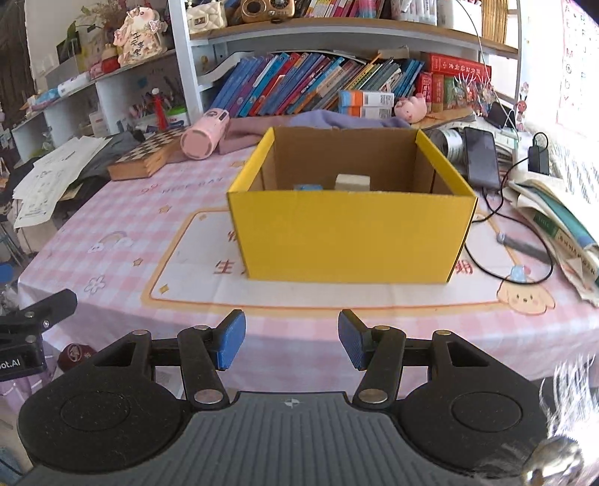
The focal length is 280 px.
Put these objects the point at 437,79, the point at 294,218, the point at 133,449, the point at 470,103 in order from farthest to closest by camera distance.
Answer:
1. the point at 437,79
2. the point at 470,103
3. the point at 294,218
4. the point at 133,449

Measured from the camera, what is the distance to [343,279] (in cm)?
30.9

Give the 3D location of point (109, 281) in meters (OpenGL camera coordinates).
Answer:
(-0.264, -0.047, -0.344)

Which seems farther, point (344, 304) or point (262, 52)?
point (262, 52)

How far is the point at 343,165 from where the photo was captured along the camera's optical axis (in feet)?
1.435

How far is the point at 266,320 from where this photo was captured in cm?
28.5

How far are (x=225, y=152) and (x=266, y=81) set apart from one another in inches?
10.52

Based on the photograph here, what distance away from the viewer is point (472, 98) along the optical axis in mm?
567

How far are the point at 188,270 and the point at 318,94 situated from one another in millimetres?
640

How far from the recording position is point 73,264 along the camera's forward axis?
0.382m

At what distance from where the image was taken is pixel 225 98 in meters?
0.751

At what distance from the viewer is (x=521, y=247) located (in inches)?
12.74

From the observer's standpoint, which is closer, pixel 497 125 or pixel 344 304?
pixel 344 304

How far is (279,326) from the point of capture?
27.9cm

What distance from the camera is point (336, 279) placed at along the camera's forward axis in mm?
310

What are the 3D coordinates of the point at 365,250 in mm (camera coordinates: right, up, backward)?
(76, -1, -276)

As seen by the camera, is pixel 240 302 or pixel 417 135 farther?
pixel 417 135

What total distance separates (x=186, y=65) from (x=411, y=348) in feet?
2.703

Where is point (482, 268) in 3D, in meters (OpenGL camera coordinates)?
(0.252, -0.025, -0.305)

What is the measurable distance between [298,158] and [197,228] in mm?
197

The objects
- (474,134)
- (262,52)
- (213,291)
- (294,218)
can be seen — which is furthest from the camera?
(262,52)

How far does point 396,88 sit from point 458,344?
804mm

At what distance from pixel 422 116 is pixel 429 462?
79.6 centimetres
